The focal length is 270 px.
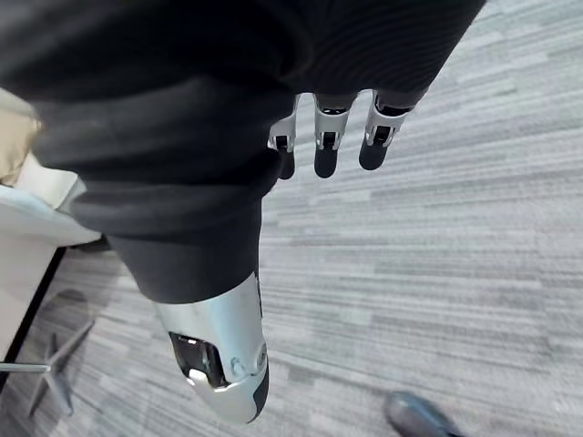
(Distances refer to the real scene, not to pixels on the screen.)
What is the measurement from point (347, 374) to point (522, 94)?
73.3 centimetres

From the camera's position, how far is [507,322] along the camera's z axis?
1.546ft

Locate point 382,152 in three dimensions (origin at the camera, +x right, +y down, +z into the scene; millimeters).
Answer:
(57, -45, 161)

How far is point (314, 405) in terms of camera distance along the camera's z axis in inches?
21.98

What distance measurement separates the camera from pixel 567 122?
544mm

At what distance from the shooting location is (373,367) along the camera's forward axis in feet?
1.754

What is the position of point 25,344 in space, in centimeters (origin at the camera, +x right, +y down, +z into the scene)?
(-130.8, 58.5, 135.8)

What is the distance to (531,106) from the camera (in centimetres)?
59.3

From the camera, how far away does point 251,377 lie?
8.4 cm

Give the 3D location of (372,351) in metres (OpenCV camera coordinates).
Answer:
(0.175, 0.246, 0.547)

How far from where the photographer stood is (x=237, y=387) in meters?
0.083

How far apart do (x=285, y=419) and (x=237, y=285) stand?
2.102ft

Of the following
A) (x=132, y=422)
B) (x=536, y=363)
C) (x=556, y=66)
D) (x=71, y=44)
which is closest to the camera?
(x=71, y=44)

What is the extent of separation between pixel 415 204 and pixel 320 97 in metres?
0.592

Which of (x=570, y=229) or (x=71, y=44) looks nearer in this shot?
(x=71, y=44)

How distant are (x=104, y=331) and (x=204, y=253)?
1265 mm

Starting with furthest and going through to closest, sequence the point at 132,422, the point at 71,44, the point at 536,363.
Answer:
the point at 132,422, the point at 536,363, the point at 71,44

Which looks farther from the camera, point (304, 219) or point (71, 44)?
point (304, 219)

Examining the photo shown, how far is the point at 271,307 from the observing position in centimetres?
71.3

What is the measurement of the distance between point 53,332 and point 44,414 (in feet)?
1.172

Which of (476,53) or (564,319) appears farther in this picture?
(476,53)

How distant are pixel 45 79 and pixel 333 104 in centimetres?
9.9

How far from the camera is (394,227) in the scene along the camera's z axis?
63.5 centimetres
